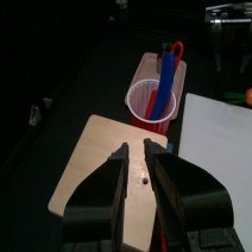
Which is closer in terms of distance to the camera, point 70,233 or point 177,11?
point 70,233

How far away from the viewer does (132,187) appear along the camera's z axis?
0.932 ft

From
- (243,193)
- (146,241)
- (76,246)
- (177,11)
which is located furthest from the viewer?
(177,11)

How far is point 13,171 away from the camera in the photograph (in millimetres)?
456

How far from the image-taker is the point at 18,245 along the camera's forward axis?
0.366 meters

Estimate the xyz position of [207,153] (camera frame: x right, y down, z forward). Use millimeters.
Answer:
(191, 49, 430)

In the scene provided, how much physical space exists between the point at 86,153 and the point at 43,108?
28.5cm

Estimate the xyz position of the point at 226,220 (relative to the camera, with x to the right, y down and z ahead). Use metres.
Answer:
(0.039, 0.027, 0.070)

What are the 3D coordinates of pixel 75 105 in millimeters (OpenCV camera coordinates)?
(-145, -45, 543)

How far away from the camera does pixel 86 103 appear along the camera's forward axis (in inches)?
21.33

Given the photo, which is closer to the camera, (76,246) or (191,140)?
(76,246)

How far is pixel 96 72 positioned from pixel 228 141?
0.412 m

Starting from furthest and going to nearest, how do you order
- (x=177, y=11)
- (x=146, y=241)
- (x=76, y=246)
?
(x=177, y=11) > (x=146, y=241) > (x=76, y=246)

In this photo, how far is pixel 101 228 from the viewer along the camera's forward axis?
70 mm

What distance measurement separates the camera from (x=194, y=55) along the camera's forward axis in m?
0.626

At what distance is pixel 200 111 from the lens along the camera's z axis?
1.628 ft

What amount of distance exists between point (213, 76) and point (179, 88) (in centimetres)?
12.6

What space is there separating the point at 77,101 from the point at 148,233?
0.381 m

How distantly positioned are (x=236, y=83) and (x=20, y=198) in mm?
620

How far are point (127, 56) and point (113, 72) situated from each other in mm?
80

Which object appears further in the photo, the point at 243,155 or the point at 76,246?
the point at 243,155

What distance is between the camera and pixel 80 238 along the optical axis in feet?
0.232

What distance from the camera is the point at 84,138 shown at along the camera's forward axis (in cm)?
33.9
